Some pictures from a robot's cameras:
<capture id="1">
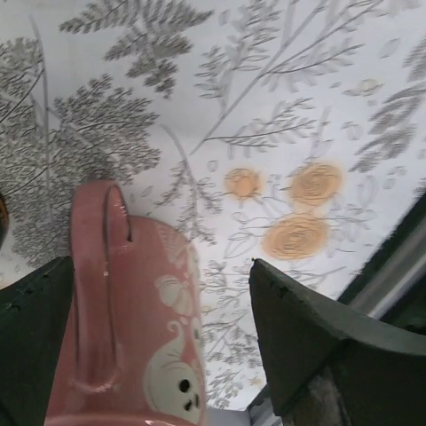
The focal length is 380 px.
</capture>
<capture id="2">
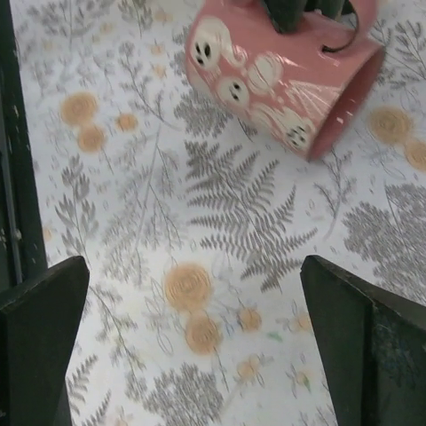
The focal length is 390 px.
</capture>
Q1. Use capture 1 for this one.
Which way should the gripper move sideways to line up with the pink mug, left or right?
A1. left

